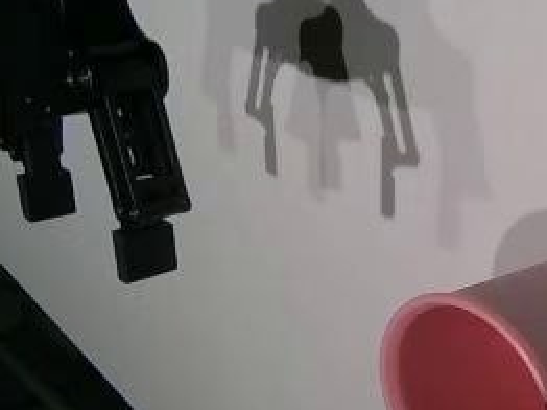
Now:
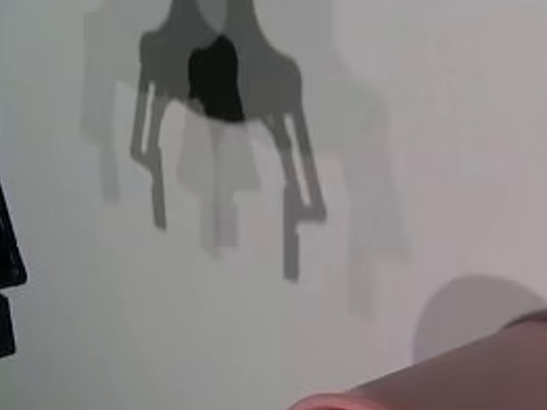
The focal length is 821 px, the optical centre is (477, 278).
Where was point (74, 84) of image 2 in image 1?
[195, 50]
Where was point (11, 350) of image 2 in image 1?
[173, 266]
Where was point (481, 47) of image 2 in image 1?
out of view
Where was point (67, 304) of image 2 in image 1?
[186, 244]
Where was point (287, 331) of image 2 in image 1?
[383, 262]
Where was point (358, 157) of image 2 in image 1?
[447, 110]
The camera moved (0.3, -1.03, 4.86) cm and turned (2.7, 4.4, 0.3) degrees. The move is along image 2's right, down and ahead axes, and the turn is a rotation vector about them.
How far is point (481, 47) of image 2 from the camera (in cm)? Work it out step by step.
In image 1: out of view, so can't triangulate
Estimated depth ≈ 23.1 cm
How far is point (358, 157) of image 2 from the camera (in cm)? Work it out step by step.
In image 1: (447, 110)
Lens distortion: small
With the camera's turn undone = (447, 110) rotated by (-2.7, -4.4, -0.3) degrees = (383, 149)
Disparity in x = 383 - 358 = 25 px
Pixels from centre = 383 - 477 = -94 px
Depth = (focal length * move right - pixels from centre * move ahead) / disparity = (821 * 0.3 - (-94) * 4.86) / 25 = (246.3 - (-456.84)) / 25 = 703.14 / 25 = 28.1 cm
